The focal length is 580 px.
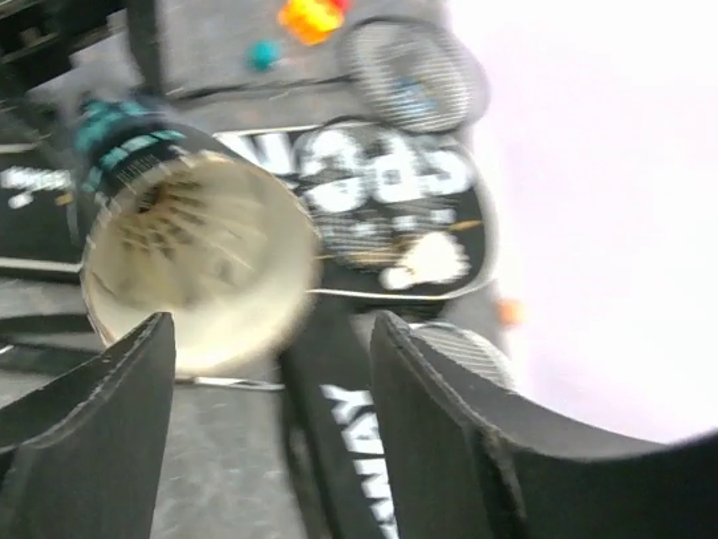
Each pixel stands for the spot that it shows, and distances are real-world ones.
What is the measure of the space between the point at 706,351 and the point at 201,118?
0.591m

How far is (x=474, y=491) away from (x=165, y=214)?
0.128 metres

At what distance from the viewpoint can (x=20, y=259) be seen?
1.470ft

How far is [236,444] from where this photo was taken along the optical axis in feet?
1.787

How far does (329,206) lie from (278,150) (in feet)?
0.290

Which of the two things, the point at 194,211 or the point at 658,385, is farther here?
the point at 658,385

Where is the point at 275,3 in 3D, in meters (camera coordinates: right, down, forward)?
(-0.108, -0.341, 0.718)

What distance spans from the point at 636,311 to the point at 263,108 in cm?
49.4

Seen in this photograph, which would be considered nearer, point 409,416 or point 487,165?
point 409,416

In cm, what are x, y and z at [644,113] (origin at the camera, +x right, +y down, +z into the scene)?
(33.0, -18.3, 71.7)

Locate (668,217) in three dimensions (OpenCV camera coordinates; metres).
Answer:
(0.342, -0.059, 0.692)

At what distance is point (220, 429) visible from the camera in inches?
21.21

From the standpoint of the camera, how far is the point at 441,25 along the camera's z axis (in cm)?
92.4

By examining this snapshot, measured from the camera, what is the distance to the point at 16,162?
0.467 meters

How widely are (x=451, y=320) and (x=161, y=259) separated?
62.1 centimetres

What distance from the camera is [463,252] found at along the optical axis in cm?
77.9

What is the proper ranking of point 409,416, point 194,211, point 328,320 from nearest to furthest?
point 409,416 → point 194,211 → point 328,320

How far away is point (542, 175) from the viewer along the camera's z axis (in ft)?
2.683

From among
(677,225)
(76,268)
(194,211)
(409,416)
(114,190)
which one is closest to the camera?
(409,416)

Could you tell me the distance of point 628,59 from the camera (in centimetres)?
73.5

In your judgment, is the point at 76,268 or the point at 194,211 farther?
the point at 76,268

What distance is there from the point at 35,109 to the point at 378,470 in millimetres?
483

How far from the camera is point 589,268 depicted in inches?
29.87
